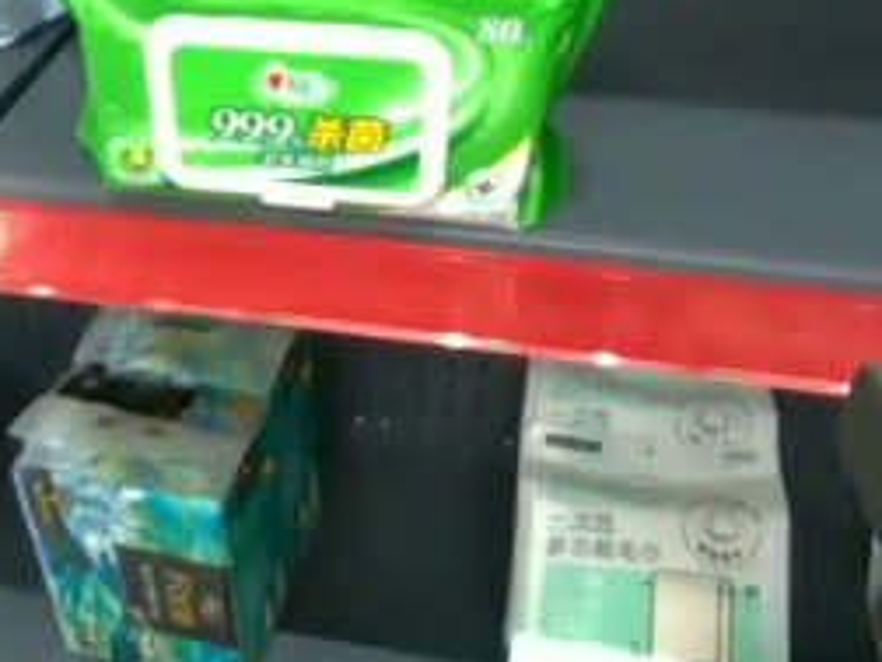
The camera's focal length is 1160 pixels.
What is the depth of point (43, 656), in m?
0.75
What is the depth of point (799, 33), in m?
0.60
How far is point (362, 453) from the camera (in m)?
0.90
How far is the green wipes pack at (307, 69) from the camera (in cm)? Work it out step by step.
Actual size ~ 18.1 cm
Endpoints: (83, 64), (569, 76)
Size in pixels = sqrt((569 - 83)**2 + (76 - 64)**2) = 486 px
Distance = focal length * actual size / size in pixels = 1160 * 18.1 / 486 = 43.2 cm
